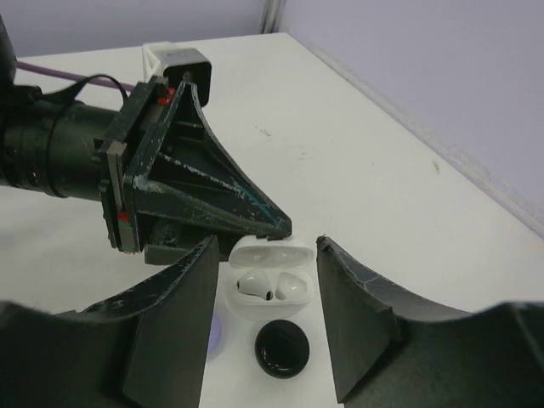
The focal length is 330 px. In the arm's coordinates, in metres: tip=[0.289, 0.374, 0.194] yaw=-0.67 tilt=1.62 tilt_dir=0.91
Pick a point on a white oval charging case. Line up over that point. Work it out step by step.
White oval charging case: pixel (263, 263)
Where the gripper would land: (253, 274)
Error right in the picture ≈ 0.005 m
Error up in the picture ≈ 0.007 m
Picture right, in the arm's axes = (cos(yaw), sin(yaw)) = (cos(-0.67), sin(-0.67)) = (0.784, -0.621)
Picture up, in the arm's axes = (-sin(yaw), cos(yaw)) = (0.621, 0.784)
Move = error right * picture right + error up * picture up = 0.005 * (0.784, -0.621) + 0.007 * (0.621, 0.784) = (0.008, 0.002) m
Target = tip + move = (0.289, 0.374) + (0.008, 0.002) = (0.297, 0.376) m
Length of the move = sqrt(0.008^2 + 0.002^2) = 0.008 m
Lined up before the move (within 0.02 m)? 0.008 < 0.02, so yes
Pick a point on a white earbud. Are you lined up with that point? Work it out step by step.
White earbud: pixel (253, 284)
Where the gripper would land: (253, 274)
Error right in the picture ≈ 0.001 m
Error up in the picture ≈ -0.004 m
Picture right, in the arm's axes = (cos(yaw), sin(yaw)) = (cos(-0.67), sin(-0.67)) = (0.784, -0.621)
Picture up, in the arm's axes = (-sin(yaw), cos(yaw)) = (0.621, 0.784)
Move = error right * picture right + error up * picture up = 0.001 * (0.784, -0.621) + (-0.004) * (0.621, 0.784) = (-0.002, -0.004) m
Target = tip + move = (0.289, 0.374) + (-0.002, -0.004) = (0.287, 0.370) m
Length of the move = sqrt((-0.002)^2 + (-0.004)^2) = 0.004 m
Lined up (within 0.02 m)? 0.004 < 0.02, so yes
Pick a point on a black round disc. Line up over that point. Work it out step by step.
Black round disc: pixel (282, 346)
Where the gripper would land: (253, 274)
Error right in the picture ≈ 0.054 m
Error up in the picture ≈ 0.012 m, after correcting for the viewing angle (in raw pixels, the point is below the landing spot)
Picture right, in the arm's axes = (cos(yaw), sin(yaw)) = (cos(-0.67), sin(-0.67)) = (0.784, -0.621)
Picture up, in the arm's axes = (-sin(yaw), cos(yaw)) = (0.621, 0.784)
Move = error right * picture right + error up * picture up = 0.054 * (0.784, -0.621) + 0.012 * (0.621, 0.784) = (0.050, -0.024) m
Target = tip + move = (0.289, 0.374) + (0.050, -0.024) = (0.339, 0.350) m
Length of the move = sqrt(0.050^2 + (-0.024)^2) = 0.055 m
Lined up before the move (within 0.02 m)? 0.055 >= 0.02, so no
